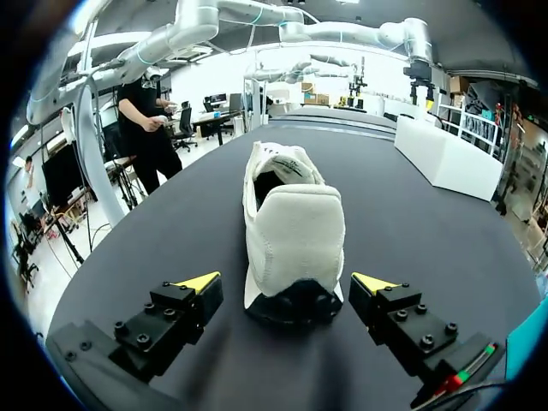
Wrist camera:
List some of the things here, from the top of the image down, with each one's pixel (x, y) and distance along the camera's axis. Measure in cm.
1. cardboard box: [306, 87]; 345.0 cm
2. cardboard box: [309, 98]; 362.6 cm
3. cardboard box: [321, 98]; 354.6 cm
4. computer monitor: [218, 98]; 415.8 cm
5. computer monitor: [235, 104]; 188.0 cm
6. black desk: [216, 122]; 164.9 cm
7. black office chair: [186, 130]; 308.3 cm
8. white shoe: [294, 221]; 9.0 cm

